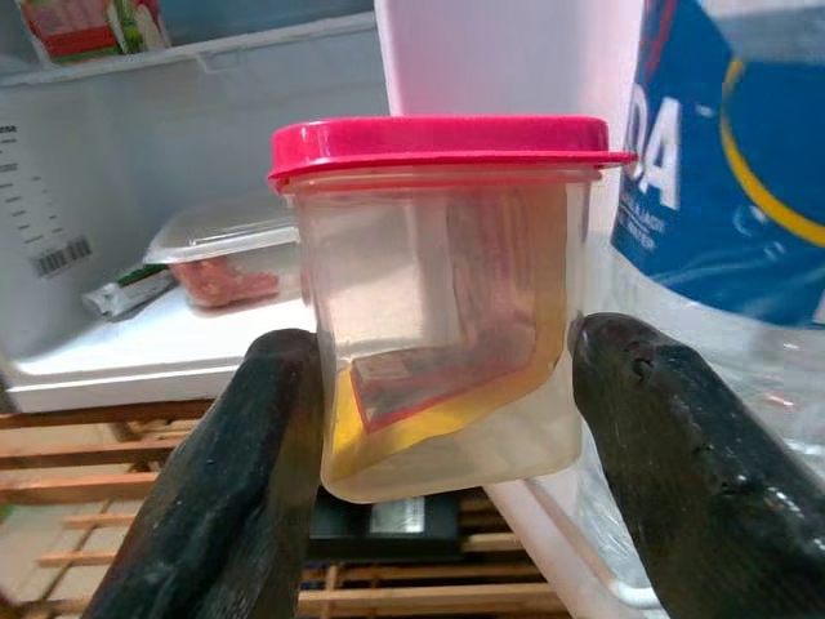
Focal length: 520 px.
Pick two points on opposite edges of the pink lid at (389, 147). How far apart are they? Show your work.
Real size ≈ 5.7 cm
Edges: (272, 156), (608, 133)
Apparent size = √((608 - 272)² + (156 - 133)²) = 337 px
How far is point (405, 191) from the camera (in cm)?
8.4
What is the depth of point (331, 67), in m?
0.445
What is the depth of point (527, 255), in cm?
9.6
